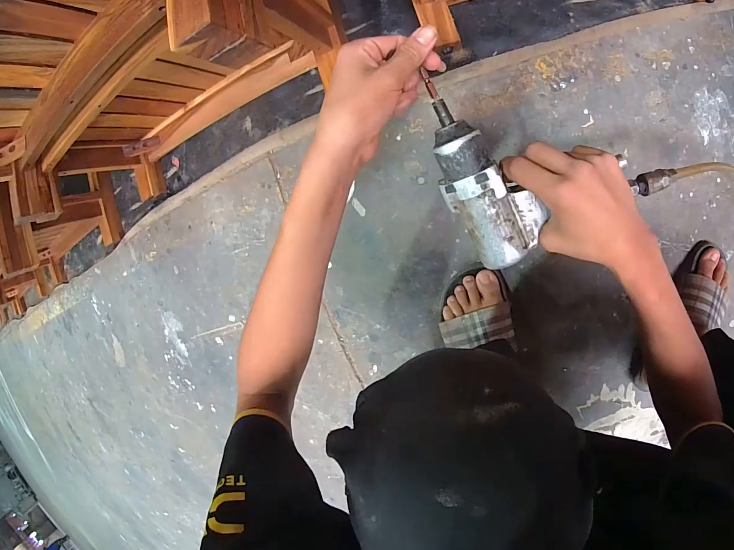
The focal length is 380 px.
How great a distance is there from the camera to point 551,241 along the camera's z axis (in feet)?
0.949

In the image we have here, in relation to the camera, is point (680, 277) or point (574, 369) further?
point (574, 369)

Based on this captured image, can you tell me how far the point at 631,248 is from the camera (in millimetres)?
246

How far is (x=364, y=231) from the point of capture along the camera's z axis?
1.927 feet

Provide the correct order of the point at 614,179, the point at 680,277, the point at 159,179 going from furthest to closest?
the point at 159,179, the point at 680,277, the point at 614,179

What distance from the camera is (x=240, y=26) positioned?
24.1 centimetres

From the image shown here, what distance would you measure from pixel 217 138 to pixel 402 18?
38.5 centimetres

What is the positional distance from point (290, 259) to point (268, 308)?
0.051 m

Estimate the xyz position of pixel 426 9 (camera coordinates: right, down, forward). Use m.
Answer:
(0.069, -0.361, 0.418)

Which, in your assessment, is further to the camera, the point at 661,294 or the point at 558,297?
the point at 558,297

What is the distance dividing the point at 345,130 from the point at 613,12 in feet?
1.561

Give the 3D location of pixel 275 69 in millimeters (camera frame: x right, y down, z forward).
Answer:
(-156, -317, 524)

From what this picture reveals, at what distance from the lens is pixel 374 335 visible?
2.082 ft

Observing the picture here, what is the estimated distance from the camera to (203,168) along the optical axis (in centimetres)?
65.1

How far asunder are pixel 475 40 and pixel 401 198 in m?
0.266

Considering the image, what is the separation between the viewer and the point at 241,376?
1.125 ft

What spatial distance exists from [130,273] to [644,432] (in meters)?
1.184

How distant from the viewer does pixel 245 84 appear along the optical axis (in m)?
0.548

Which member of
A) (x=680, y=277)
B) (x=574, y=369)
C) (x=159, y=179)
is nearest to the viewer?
(x=680, y=277)

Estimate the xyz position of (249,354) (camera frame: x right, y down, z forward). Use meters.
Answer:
(-0.108, 0.073, 0.330)

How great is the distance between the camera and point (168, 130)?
2.024ft

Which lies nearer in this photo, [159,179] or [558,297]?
[558,297]

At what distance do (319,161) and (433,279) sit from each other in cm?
35.4
